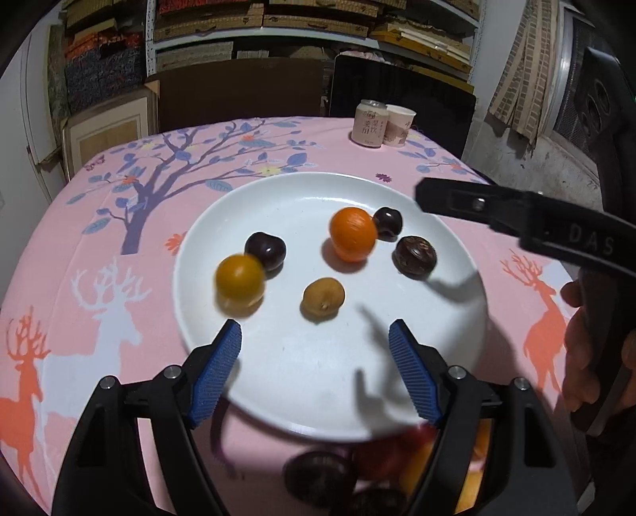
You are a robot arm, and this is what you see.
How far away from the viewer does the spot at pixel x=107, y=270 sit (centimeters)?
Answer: Estimated at 18.1 cm.
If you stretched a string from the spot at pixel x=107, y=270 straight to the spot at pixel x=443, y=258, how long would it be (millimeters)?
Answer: I'd say 341 mm.
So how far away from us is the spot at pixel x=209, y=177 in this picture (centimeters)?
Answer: Roughly 30.5 cm.
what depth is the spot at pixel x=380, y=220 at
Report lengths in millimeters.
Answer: The camera is 234 mm from the spot at pixel x=380, y=220.
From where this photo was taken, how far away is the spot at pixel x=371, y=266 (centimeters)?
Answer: 22.0 cm.
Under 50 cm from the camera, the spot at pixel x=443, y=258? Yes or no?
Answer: yes
